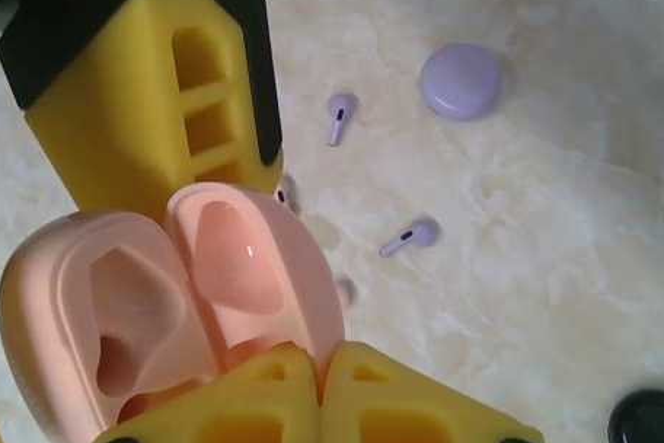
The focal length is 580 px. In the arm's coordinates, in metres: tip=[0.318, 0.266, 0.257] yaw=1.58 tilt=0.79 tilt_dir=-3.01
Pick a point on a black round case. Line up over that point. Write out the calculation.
Black round case: pixel (663, 440)
Where the gripper would land: (375, 362)
Error right in the picture ≈ 0.141 m
Error up in the picture ≈ -0.038 m
Picture right, in the arm's axes = (cos(yaw), sin(yaw)) = (cos(1.58), sin(1.58)) = (-0.009, 1.000)
Picture up, in the arm's axes = (-sin(yaw), cos(yaw)) = (-1.000, -0.009)
Move = error right × picture right + error up × picture up = 0.141 × (-0.009, 1.000) + (-0.038) × (-1.000, -0.009) = (0.037, 0.141) m
New position = tip + move = (0.318, 0.266) + (0.037, 0.141) = (0.355, 0.407) m
Distance to move = √(0.037² + 0.141²) = 0.146 m
Lined up before moving (within 0.02 m)? 0.146 ≥ 0.02, so no
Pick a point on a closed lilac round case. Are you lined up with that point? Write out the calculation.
Closed lilac round case: pixel (463, 80)
Where the gripper would land: (375, 362)
Error right in the picture ≈ 0.060 m
Error up in the picture ≈ 0.159 m
Picture right, in the arm's axes = (cos(yaw), sin(yaw)) = (cos(1.58), sin(1.58)) = (-0.009, 1.000)
Picture up, in the arm's axes = (-sin(yaw), cos(yaw)) = (-1.000, -0.009)
Move = error right × picture right + error up × picture up = 0.060 × (-0.009, 1.000) + 0.159 × (-1.000, -0.009) = (-0.160, 0.059) m
New position = tip + move = (0.318, 0.266) + (-0.160, 0.059) = (0.158, 0.325) m
Distance to move = √((-0.160)² + 0.059²) = 0.171 m
Lined up (within 0.02 m)? 0.171 ≥ 0.02, so no
